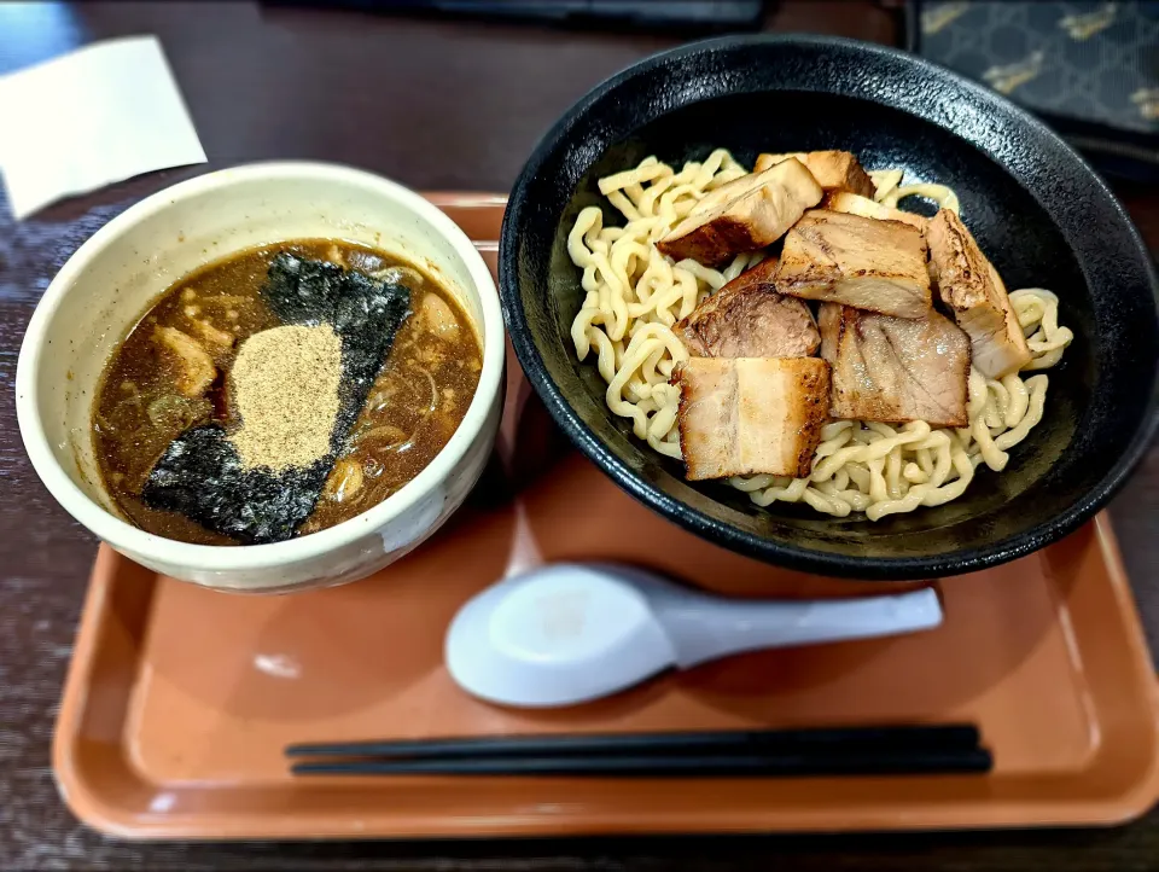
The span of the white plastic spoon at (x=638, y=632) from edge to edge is 3.8 cm.
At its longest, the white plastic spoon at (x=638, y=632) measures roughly 16.2 cm.
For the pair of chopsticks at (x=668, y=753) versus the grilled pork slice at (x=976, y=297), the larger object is the pair of chopsticks.
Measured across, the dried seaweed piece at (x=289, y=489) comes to 4.2 cm.
